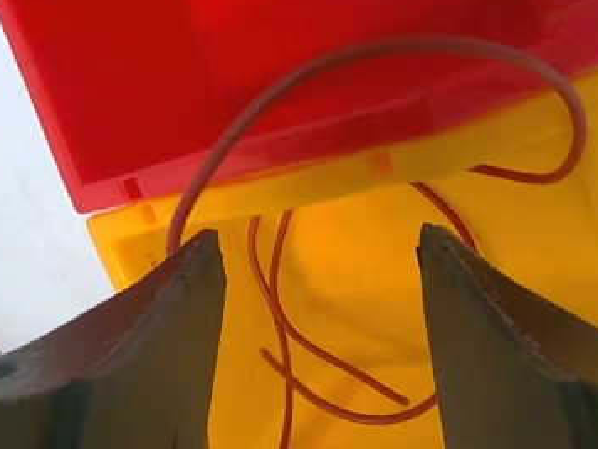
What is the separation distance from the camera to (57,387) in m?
0.07

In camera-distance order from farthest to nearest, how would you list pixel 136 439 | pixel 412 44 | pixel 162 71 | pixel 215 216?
pixel 162 71
pixel 412 44
pixel 215 216
pixel 136 439

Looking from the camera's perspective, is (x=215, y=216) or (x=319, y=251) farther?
(x=319, y=251)

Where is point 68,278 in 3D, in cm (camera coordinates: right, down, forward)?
(-13.8, 3.1, 40.3)

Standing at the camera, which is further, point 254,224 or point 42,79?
point 254,224

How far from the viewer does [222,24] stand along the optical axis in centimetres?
25.8

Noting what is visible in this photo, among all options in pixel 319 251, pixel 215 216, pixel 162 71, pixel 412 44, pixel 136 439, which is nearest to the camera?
pixel 136 439

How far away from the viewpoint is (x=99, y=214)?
0.23 metres

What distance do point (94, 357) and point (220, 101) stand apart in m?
0.20

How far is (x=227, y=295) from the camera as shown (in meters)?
0.26

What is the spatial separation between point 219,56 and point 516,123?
153mm

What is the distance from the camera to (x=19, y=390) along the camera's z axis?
0.207 ft

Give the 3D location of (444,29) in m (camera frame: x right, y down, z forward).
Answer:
(0.048, -0.064, 0.208)

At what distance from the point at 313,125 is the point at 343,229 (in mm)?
108

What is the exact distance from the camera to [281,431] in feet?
0.88

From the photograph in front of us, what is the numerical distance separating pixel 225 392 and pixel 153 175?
93 mm

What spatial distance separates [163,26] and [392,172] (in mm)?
143

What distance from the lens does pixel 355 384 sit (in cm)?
27.9

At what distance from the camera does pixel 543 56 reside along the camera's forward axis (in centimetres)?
14.2

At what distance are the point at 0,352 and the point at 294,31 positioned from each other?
37.0 cm

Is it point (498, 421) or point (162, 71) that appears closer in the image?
point (498, 421)

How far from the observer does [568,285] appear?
221mm

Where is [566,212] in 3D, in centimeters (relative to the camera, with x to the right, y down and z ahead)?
(8.7, -0.4, 21.0)
